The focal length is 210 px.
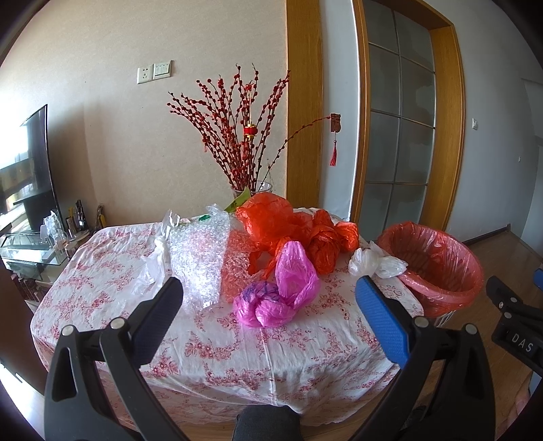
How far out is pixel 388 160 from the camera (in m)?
1.298

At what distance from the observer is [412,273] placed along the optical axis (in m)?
0.295

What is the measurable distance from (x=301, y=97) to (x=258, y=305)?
0.847 m

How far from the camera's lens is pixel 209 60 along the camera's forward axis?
2.184ft

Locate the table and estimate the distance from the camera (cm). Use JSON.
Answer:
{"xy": [238, 343], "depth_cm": 21.8}

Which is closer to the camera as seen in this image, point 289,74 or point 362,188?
point 289,74

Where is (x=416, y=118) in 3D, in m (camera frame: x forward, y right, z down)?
(1.159, 1.127, -0.793)

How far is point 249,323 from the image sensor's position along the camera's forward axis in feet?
0.760

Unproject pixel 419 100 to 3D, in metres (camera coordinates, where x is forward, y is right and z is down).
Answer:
(1.091, 1.152, -0.929)

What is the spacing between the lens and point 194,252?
0.298 metres

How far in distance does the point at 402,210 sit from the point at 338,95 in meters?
1.169

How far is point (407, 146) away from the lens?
125.9 centimetres

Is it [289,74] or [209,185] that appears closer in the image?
[289,74]

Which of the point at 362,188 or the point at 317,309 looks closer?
the point at 317,309

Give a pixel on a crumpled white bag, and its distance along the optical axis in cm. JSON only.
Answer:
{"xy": [373, 261], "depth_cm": 30.0}

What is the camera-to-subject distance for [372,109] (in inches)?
44.25

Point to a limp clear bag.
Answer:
(160, 251)

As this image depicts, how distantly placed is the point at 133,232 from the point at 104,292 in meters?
0.217

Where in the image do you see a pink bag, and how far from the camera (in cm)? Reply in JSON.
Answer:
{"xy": [282, 292], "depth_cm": 24.3}

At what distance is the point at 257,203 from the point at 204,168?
62.9 cm

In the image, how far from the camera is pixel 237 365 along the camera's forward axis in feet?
0.626
